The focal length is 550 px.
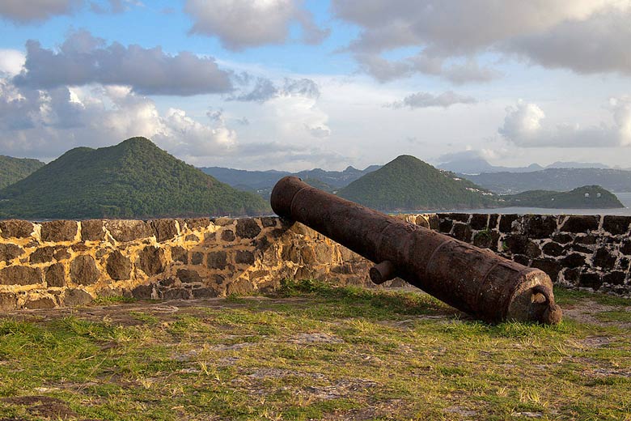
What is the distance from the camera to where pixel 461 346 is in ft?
16.1

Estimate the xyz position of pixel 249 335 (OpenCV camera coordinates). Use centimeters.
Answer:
(-59, 112, 493)

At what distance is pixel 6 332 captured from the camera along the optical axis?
4695 mm

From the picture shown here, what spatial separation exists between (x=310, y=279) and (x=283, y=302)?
1487mm

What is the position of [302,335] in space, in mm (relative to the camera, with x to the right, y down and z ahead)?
(-115, 1143, 5055)

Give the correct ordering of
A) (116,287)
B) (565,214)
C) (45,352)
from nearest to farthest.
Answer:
(45,352) → (116,287) → (565,214)

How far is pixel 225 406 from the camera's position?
3.03 m

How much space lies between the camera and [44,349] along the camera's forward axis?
14.0ft

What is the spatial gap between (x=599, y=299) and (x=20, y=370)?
741cm

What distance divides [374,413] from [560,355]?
7.93ft

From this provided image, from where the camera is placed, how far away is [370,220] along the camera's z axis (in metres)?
7.04

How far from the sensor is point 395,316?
6.37 meters

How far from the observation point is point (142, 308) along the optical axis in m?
6.12

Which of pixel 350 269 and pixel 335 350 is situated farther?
pixel 350 269

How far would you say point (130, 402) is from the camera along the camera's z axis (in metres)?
3.03

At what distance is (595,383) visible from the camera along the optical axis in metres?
3.76

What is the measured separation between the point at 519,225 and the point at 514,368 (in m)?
5.46

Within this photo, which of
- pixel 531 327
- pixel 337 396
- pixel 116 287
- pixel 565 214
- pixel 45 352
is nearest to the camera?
pixel 337 396

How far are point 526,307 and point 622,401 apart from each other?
7.86ft

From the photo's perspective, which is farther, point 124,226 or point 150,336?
point 124,226

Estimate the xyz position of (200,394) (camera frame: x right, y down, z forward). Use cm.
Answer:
(-67, 107, 321)

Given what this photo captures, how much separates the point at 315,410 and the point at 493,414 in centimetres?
96

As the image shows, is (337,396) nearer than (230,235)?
Yes
